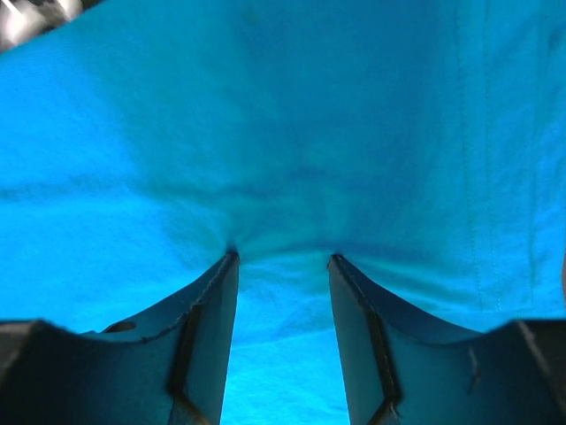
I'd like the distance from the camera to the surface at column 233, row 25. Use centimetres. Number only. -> 10.0
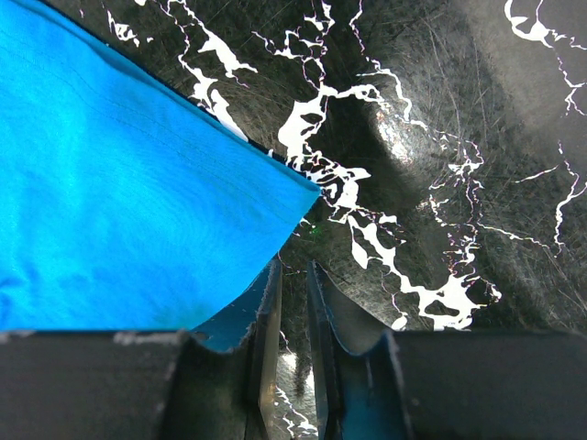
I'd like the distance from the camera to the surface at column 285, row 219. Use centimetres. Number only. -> 16.4
